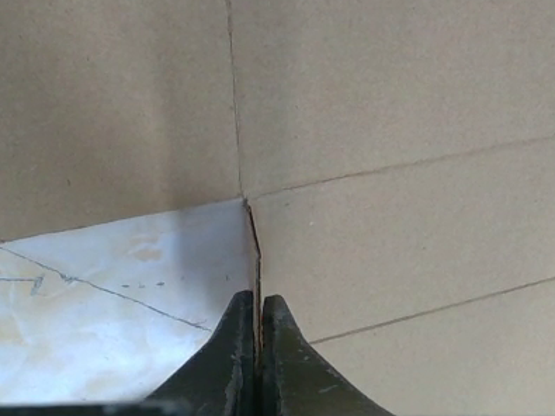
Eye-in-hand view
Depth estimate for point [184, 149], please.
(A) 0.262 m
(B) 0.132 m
B
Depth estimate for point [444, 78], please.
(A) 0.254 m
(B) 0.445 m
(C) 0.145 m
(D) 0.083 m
C
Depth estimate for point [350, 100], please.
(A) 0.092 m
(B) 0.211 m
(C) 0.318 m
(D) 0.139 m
D
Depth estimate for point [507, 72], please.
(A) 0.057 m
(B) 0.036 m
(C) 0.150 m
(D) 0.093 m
C
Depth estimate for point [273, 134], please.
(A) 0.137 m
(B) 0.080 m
A
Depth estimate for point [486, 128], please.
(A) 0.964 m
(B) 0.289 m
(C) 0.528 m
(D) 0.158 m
D
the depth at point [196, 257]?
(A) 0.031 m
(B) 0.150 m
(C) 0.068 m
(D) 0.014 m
B
